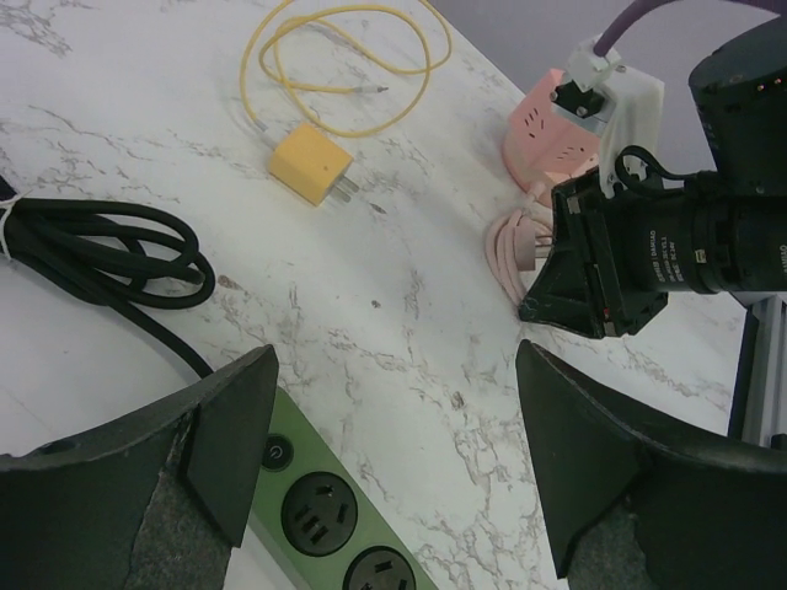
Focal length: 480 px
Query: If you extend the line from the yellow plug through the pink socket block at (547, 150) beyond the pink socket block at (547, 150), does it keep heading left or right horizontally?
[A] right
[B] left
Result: A
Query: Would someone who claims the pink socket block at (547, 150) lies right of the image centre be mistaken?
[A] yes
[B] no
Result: B
